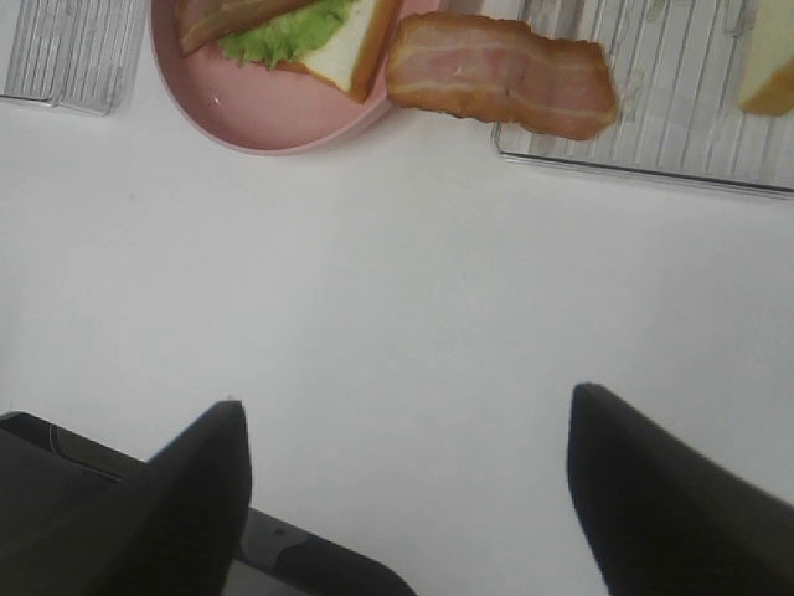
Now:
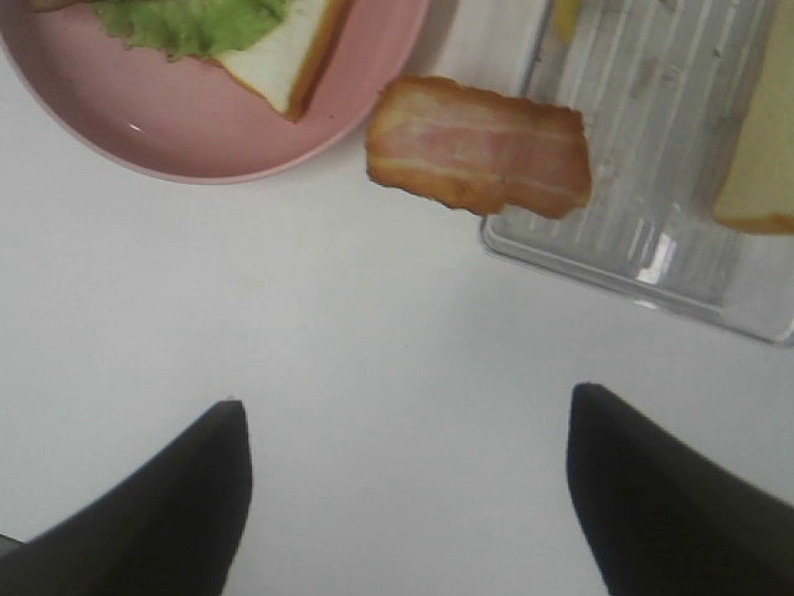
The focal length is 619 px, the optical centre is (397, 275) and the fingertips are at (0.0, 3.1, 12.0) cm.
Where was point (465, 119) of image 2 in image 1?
[462, 41]
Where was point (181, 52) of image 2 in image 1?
[274, 59]
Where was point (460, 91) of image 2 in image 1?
[455, 18]
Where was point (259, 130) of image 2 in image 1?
[335, 114]
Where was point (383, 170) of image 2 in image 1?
[401, 94]
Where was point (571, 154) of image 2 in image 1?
[593, 80]
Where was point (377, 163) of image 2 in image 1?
[396, 90]
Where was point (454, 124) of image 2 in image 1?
[453, 47]
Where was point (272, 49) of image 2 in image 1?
[337, 44]
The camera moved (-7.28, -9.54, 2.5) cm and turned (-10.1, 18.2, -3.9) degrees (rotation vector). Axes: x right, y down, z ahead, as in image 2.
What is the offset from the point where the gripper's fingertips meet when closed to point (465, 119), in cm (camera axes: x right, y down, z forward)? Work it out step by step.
Match in image 1: (462, 41)
Lens distortion: small
Without the rotation = (462, 41) rotated by (10.1, -18.2, 3.9) degrees = (281, -101)
Parallax in y = -101 − 119 = -220 px
Pixels from centre = -101 − 275 = -376 px
Depth = (focal length × move down − pixels from centre × move ahead) / parallax = (619 × (-9.54) − (-376) × 2.5) / (-220) = (-5905.26 − (-940)) / (-220) = -4965.26 / (-220) = 22.6 cm
Right of the camera = (x − centre x) × depth / focal length = (465 − 397) × 22.6 / 619 = 2.5 cm
Down from the camera = (y − centre y) × depth / focal length = (119 − 275) × 22.6 / 619 = -5.7 cm
From the fingertips = (right, down, depth) − fingertips = (2.5, -5.7, 22.6) − (0.0, 3.1, 12.0) = (2.5, -8.8, 10.6) cm
Between the fingers? no
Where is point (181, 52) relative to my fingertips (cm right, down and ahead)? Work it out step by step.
Match in image 1: (274, 59)
Lens distortion: small
Without the rotation = (274, 59) rotated by (10.1, -18.2, 3.9) degrees = (48, -130)
Parallax in y = -130 − 52 = -182 px
Pixels from centre = -130 − 275 = -405 px
Depth = (focal length × move down − pixels from centre × move ahead) / parallax = (619 × (-9.54) − (-405) × 2.5) / (-182) = (-5905.26 − (-1012.5)) / (-182) = -4892.76 / (-182) = 26.9 cm
Right of the camera = (x − centre x) × depth / focal length = (181 − 397) × 26.9 / 619 = -9.4 cm
Down from the camera = (y − centre y) × depth / focal length = (52 − 275) × 26.9 / 619 = -9.7 cm
From the fingertips = (right, down, depth) − fingertips = (-9.4, -9.7, 26.9) − (0.0, 3.1, 12.0) = (-9.4, -12.8, 14.9) cm
Between the fingers? no
